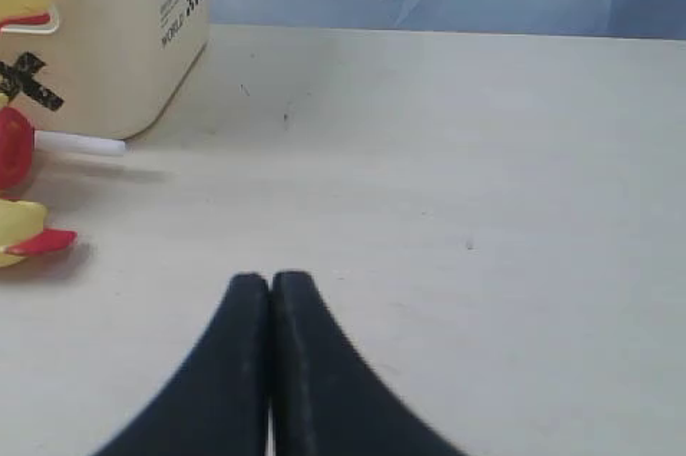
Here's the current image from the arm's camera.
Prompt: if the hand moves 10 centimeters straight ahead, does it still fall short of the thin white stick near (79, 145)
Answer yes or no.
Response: yes

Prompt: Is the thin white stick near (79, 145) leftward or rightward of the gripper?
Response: left

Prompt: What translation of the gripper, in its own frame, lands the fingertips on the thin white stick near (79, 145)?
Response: 13.0 centimeters to the left, 10.9 centimeters down, 36.5 centimeters forward

